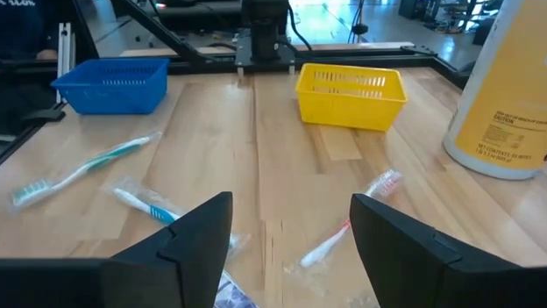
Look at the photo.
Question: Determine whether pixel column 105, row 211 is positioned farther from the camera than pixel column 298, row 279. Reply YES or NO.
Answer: YES.

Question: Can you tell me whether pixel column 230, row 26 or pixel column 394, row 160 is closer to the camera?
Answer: Pixel column 394, row 160.

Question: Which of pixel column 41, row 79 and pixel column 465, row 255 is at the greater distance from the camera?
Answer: Pixel column 41, row 79.

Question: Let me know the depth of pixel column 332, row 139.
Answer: ~40.4 cm.

